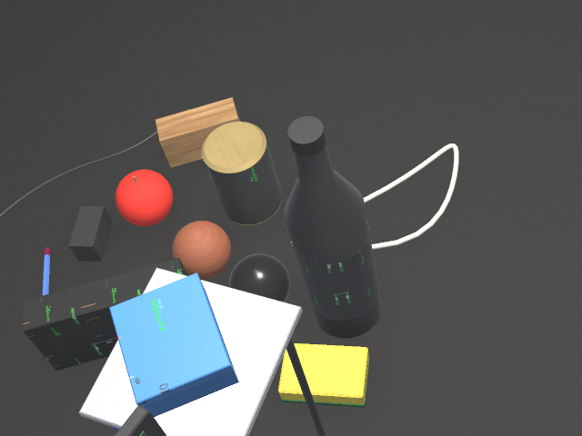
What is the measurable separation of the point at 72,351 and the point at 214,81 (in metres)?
0.431

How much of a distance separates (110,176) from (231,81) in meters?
0.208

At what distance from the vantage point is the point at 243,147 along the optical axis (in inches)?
40.30

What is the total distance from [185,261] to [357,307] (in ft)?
0.672

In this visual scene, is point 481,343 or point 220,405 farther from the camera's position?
point 481,343

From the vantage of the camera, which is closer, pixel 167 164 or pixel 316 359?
pixel 316 359

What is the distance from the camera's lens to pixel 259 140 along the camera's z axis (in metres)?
1.026

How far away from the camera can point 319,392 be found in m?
0.931

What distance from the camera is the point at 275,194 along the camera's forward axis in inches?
42.47

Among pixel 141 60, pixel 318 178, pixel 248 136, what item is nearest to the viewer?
pixel 318 178

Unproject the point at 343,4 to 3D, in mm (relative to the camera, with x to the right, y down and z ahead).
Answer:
(73, -299, 1291)

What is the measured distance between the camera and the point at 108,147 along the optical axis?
3.962 feet

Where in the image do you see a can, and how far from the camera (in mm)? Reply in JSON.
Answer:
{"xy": [242, 173], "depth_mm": 1013}

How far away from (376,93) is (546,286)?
1.138 ft

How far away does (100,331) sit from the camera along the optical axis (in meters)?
0.984

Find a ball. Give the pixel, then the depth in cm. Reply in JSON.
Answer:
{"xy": [202, 249], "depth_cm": 101.5}

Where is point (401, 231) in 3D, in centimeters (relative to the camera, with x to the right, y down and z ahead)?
(12.6, 1.5, 105.8)

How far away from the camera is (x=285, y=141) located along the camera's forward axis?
1164 millimetres

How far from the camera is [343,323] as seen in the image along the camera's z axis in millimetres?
965
